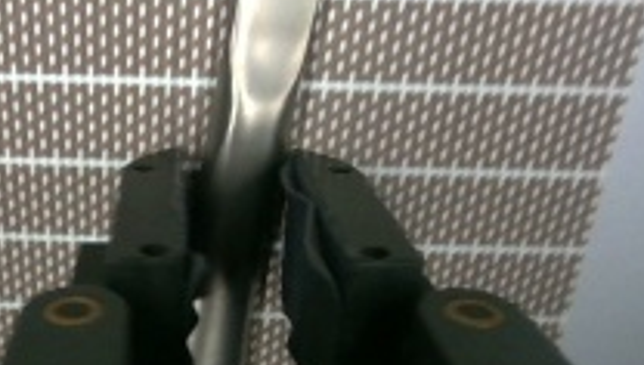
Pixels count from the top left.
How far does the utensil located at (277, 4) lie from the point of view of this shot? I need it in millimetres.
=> 97
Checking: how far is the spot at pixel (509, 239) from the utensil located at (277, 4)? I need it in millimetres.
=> 55
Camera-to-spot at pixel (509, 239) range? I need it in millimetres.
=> 118
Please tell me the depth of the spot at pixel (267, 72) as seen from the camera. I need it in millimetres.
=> 100
